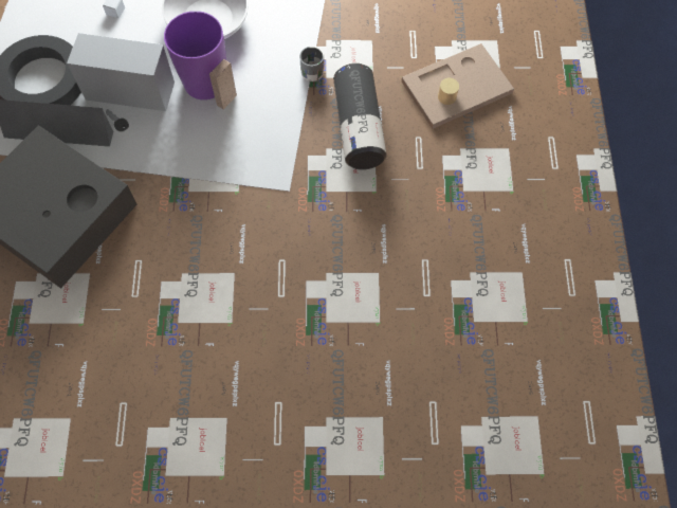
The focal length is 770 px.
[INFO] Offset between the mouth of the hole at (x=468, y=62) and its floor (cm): 0.3 cm
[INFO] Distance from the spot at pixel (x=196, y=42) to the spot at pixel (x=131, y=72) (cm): 10.8 cm
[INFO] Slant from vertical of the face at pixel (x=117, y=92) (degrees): 0 deg
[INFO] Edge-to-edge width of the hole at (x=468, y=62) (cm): 1.9 cm
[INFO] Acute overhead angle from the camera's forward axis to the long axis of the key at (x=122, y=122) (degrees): 44 deg
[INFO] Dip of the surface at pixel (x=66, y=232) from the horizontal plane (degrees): 0 deg
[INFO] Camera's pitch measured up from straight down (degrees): 23 deg
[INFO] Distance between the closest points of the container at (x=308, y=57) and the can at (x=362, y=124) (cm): 2.4 cm
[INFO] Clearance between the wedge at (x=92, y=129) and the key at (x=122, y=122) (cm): 0.4 cm
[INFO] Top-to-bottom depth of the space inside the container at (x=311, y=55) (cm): 3.0 cm
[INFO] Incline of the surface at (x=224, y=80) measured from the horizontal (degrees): 90 deg
